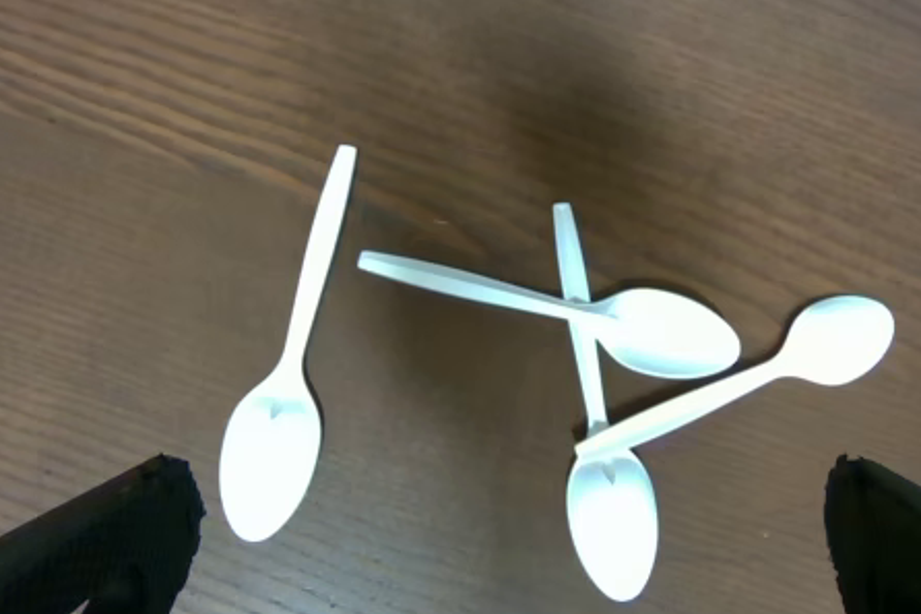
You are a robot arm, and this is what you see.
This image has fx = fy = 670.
tool tip to the spoon at 273,433:
195 mm
